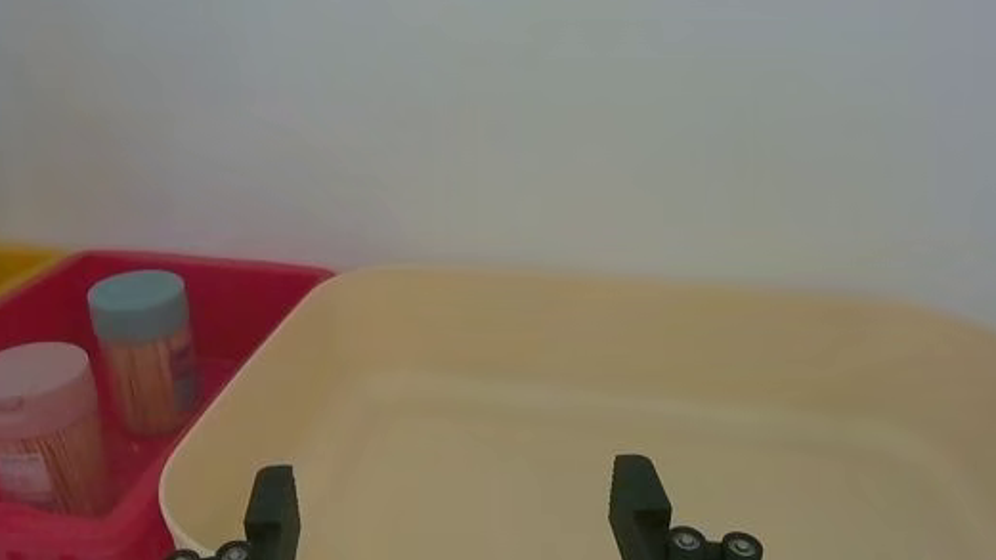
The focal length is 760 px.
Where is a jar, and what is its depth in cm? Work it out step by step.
Pixel: (140, 308)
Edge pixels: (132, 272), (159, 432)
Size in the image = √((159 - 132)² + (432 - 272)²) = 162 px
Actual size ≈ 8.9 cm
Distance = focal length × actual size / size in the image = 760 × 8.9 / 162 = 41.8 cm
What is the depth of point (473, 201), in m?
0.442
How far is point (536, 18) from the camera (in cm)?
39.4
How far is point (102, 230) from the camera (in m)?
0.502
